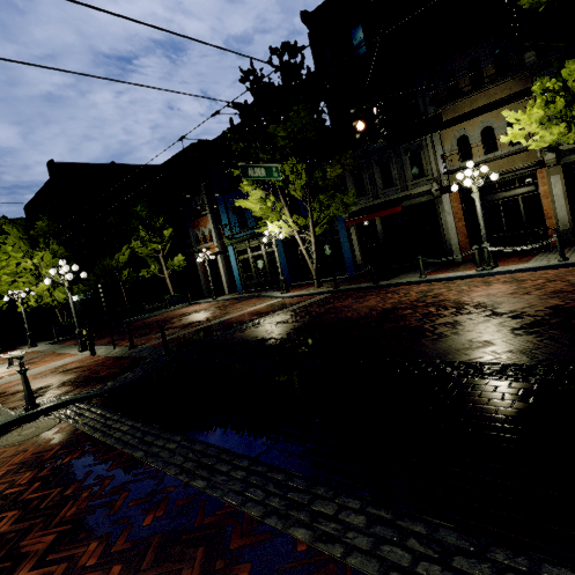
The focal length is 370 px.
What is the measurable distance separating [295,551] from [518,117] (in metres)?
11.7

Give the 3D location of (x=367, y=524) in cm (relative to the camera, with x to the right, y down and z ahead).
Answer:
(60, 177, 286)

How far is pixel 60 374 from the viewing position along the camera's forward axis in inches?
439

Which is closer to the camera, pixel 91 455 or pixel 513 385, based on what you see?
pixel 513 385

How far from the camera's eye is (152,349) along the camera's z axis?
12.1m

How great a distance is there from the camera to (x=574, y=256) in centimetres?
1126

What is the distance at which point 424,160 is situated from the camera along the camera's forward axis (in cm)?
1711

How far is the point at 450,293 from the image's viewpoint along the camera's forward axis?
10.7 metres

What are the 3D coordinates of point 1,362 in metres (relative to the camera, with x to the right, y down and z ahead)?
(-13.26, 3.43, 17.47)

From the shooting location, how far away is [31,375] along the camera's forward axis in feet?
39.7

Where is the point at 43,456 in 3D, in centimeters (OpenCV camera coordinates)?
(-359, 247, 560)

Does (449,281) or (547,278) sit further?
(449,281)

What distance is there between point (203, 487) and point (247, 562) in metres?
1.19

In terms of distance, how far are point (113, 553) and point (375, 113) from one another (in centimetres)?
907

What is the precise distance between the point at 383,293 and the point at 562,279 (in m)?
5.37

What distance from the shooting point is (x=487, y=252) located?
1210 cm

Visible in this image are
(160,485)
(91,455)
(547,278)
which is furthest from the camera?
(547,278)

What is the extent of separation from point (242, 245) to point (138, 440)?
2204 centimetres

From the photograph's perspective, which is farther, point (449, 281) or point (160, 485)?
point (449, 281)

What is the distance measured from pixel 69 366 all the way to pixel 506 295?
13.0 meters

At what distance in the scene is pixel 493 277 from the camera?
38.3 feet

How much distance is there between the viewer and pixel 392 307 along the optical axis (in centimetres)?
1056

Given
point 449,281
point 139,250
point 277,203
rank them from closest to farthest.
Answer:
point 449,281 < point 277,203 < point 139,250
